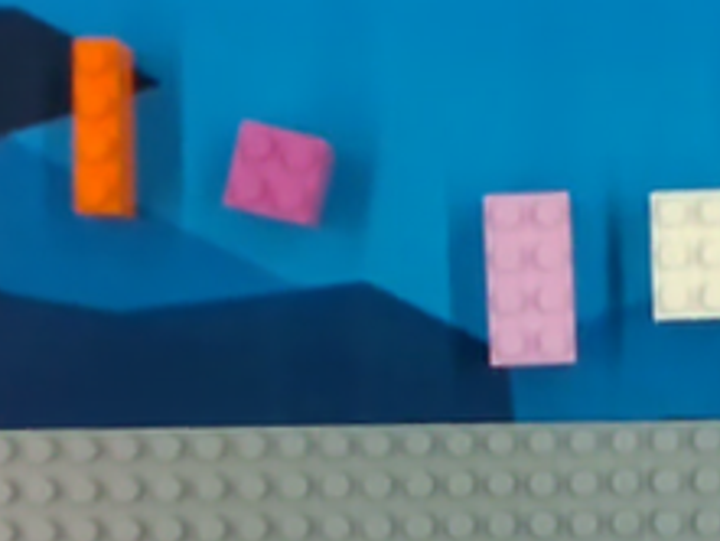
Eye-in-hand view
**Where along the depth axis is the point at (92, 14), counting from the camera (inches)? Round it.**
It's roughly 12 in from the lens.

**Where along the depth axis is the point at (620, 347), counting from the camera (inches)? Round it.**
It's roughly 11 in from the lens.

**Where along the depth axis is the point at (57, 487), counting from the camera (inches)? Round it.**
It's roughly 12 in from the lens.

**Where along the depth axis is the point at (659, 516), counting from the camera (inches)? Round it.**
It's roughly 11 in from the lens.

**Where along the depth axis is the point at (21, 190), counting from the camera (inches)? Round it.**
It's roughly 12 in from the lens.

